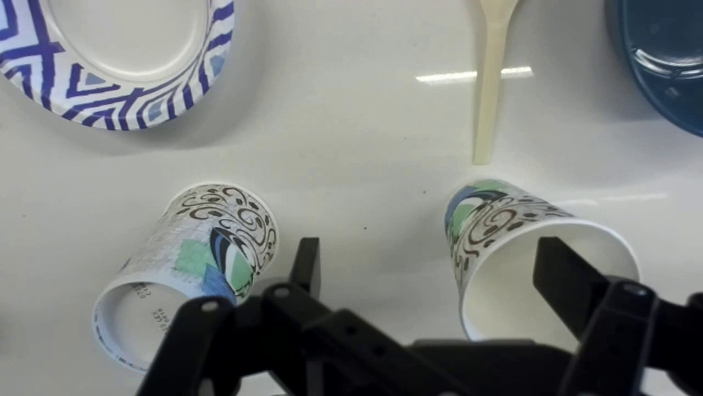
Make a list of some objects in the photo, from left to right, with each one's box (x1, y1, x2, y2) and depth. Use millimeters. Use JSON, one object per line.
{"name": "patterned paper plate", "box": [0, 0, 234, 130], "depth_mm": 261}
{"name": "patterned paper cup", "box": [92, 184, 279, 372], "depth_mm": 233}
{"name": "patterned paper cup", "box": [444, 180, 639, 350], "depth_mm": 199}
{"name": "cream plastic spoon", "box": [473, 0, 520, 164], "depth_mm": 262}
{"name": "blue bowl", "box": [606, 0, 703, 137], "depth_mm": 250}

